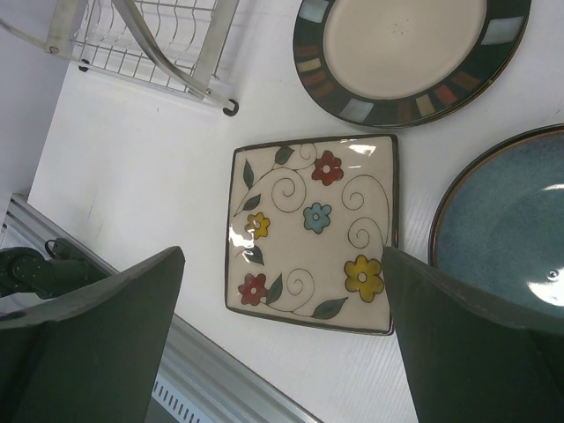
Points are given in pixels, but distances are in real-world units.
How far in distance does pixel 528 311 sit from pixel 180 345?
1.620 feet

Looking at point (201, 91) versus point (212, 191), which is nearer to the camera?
point (201, 91)

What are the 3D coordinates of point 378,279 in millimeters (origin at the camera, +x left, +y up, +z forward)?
(-101, -67, 363)

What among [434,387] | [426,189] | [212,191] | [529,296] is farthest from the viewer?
[212,191]

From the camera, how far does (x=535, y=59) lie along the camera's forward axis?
322 millimetres

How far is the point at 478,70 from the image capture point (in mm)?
306

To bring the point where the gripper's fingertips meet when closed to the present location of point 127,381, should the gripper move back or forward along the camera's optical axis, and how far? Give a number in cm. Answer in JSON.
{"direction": "back", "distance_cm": 5.1}

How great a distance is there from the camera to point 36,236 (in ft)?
2.278

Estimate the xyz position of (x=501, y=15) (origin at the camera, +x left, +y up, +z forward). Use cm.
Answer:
(-19.4, 17.8, 30.3)

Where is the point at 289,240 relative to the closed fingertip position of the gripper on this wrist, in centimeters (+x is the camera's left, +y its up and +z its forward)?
(-0.9, -1.2, 27.4)

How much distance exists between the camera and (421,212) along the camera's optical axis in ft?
1.173

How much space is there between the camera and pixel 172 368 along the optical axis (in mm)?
499

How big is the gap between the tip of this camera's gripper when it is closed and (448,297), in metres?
0.074

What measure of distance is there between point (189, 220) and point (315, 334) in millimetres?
243

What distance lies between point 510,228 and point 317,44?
0.275 metres

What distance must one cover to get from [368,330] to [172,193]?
347 mm

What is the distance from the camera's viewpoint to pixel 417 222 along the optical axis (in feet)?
1.179

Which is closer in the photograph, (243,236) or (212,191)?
(243,236)

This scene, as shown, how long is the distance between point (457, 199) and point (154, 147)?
451mm

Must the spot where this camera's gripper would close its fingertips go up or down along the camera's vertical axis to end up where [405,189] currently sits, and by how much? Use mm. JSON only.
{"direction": "up", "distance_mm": 46}

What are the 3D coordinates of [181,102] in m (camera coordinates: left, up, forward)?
(0.158, 0.177, 0.534)

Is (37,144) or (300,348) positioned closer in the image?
(300,348)

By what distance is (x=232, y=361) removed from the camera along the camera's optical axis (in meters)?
0.454

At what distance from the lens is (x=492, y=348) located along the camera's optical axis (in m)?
0.071

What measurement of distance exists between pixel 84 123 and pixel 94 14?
21.4 cm

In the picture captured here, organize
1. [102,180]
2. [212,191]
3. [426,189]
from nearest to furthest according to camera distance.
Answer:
[426,189] < [212,191] < [102,180]

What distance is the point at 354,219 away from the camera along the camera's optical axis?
38.6 centimetres
